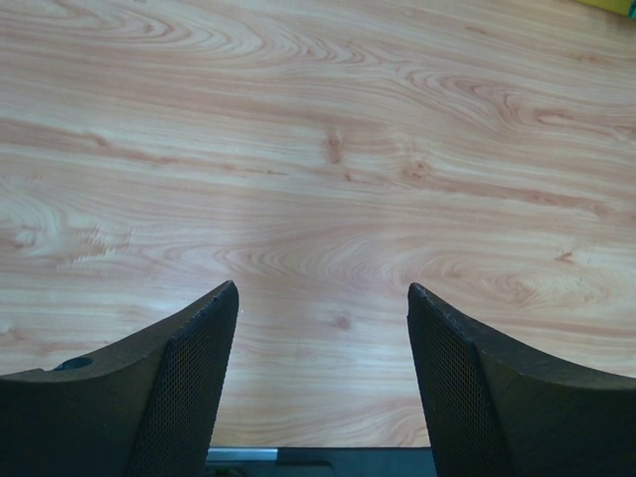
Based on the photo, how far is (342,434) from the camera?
362 millimetres

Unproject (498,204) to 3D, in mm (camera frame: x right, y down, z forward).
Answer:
(186, -40, 413)

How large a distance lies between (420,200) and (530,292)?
0.158 m

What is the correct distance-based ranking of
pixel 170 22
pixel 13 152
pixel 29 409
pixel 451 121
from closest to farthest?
pixel 29 409, pixel 13 152, pixel 170 22, pixel 451 121

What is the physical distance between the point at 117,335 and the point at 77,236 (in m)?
0.091

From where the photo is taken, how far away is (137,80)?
0.346m

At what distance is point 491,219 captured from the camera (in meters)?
0.410

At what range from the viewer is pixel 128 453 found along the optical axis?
6.8 centimetres

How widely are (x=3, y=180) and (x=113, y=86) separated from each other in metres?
0.120

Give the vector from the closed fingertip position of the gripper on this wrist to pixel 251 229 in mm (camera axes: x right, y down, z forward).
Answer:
(-66, -32, 209)

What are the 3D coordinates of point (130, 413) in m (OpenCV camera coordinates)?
(-0.034, 0.030, 0.067)

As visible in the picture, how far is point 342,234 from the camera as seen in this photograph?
375 millimetres

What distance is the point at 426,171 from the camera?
0.398 meters

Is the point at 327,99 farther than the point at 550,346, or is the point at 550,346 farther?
the point at 550,346

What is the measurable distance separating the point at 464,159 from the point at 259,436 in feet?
1.113

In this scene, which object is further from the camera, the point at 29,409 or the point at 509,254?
the point at 509,254

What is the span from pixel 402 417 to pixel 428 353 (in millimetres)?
296

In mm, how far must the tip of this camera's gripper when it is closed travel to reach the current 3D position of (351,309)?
229

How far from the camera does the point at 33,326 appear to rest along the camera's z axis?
0.316 metres

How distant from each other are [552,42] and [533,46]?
27mm

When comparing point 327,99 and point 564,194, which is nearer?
point 327,99

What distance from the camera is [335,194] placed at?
37.7 centimetres

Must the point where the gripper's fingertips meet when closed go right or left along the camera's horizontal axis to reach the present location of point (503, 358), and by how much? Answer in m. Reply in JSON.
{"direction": "right", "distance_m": 0.038}

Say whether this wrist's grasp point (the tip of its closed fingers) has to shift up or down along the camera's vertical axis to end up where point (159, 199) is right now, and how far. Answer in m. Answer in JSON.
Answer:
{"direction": "up", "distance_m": 0.058}

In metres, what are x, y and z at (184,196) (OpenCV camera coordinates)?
(-0.126, -0.041, 0.347)

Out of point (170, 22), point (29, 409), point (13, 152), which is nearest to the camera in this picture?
point (29, 409)

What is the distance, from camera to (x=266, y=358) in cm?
35.3
